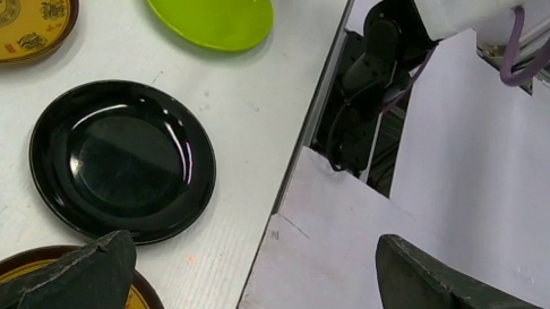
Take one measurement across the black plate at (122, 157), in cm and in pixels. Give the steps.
Physical span ~ 14.7 cm
Opposite edges: (31, 148), (215, 173)
Apparent span = sqrt((215 - 31)**2 + (173 - 148)**2) = 186 px
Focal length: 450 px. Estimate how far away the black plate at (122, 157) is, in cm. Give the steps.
Distance from the camera = focal length * physical span / apparent span = 450 * 14.7 / 186 = 35.6 cm
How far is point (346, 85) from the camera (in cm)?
50.3
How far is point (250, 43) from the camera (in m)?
0.484
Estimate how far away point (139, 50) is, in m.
0.434
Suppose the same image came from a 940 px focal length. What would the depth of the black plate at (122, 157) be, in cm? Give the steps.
Distance from the camera = focal length * physical span / apparent span = 940 * 14.7 / 186 = 74.3 cm
